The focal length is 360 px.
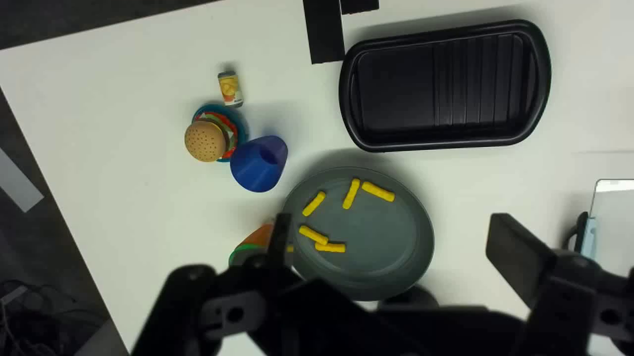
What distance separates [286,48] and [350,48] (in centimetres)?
10.0

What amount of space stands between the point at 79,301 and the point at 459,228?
239.9cm

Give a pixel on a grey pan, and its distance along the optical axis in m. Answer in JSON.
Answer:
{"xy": [376, 232], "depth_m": 0.600}

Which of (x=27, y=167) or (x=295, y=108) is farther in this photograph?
(x=27, y=167)

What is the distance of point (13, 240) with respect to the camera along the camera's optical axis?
6.828 feet

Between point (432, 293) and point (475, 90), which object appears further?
point (432, 293)

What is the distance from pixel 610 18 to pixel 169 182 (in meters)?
0.692

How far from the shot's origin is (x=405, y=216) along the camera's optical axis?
1.889 feet

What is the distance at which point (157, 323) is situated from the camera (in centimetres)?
8.8

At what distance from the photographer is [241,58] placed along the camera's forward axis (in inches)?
21.50

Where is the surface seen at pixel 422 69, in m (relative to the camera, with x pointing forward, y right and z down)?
(0.489, 0.140, -0.147)

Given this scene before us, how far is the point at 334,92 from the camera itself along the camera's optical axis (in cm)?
53.3

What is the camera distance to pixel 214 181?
2.130 ft

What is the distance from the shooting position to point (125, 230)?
2.486ft

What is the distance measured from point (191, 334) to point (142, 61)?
605 millimetres

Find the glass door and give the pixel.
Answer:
[614,227]

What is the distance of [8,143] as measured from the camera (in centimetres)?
180.6

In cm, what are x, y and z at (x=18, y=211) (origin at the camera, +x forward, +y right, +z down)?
(197.2, -162.8, 18.0)

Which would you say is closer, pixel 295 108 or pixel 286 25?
pixel 286 25
